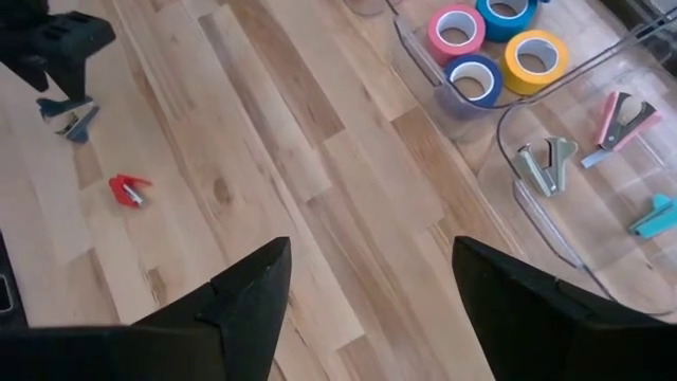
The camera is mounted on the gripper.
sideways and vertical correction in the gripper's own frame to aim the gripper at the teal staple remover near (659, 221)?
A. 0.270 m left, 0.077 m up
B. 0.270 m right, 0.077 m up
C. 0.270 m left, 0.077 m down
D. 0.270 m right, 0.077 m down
D. 0.270 m right, 0.077 m down
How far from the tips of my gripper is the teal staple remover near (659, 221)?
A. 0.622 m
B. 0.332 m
B. 0.332 m
